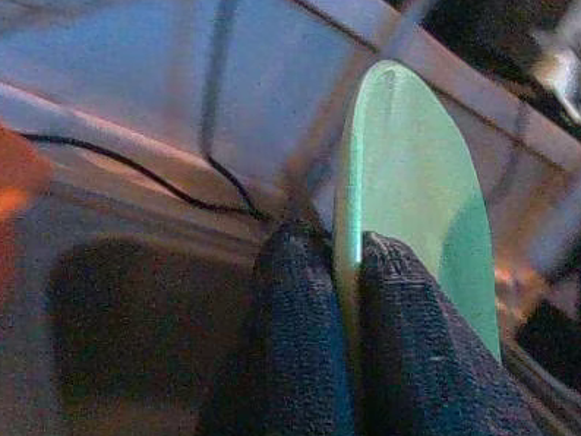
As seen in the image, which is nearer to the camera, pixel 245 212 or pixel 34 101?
pixel 34 101

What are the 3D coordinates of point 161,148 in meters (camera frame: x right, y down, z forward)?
(-0.113, -0.060, 0.521)

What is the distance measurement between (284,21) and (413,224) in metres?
0.364

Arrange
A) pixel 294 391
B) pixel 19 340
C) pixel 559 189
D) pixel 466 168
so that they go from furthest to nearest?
pixel 559 189
pixel 19 340
pixel 466 168
pixel 294 391

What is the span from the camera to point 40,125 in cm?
46.4

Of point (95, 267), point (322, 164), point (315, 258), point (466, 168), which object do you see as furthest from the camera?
point (322, 164)

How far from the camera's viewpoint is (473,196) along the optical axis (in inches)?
8.96

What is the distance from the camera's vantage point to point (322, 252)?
0.085 meters

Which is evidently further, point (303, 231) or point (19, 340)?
point (19, 340)

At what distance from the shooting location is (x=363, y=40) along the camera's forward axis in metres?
0.537

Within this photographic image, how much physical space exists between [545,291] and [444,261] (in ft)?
1.632

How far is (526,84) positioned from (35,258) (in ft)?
1.781

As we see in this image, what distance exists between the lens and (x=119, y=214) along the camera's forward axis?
451 mm

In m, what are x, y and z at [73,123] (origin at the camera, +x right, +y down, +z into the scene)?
(-0.176, -0.076, 0.479)

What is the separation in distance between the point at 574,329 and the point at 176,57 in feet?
1.592

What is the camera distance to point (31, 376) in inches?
10.10

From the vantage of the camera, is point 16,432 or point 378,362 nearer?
point 378,362

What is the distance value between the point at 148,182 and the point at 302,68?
0.173 metres

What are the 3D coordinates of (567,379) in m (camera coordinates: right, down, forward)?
(0.289, 0.170, 0.618)

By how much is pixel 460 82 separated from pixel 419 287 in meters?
0.567

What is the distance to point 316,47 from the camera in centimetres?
53.3

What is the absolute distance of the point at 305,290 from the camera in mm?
72

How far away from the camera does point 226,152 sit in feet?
1.811
